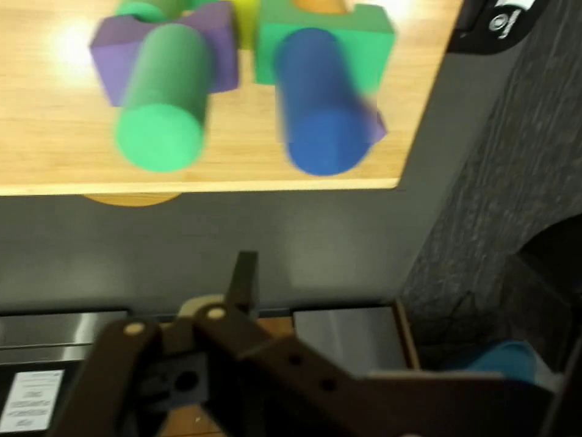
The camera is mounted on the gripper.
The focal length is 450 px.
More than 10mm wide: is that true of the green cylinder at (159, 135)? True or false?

true

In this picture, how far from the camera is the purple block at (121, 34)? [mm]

About 240mm from the camera.

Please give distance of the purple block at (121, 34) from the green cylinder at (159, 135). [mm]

approx 97mm

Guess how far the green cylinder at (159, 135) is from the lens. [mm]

It's roughly 180mm from the lens.

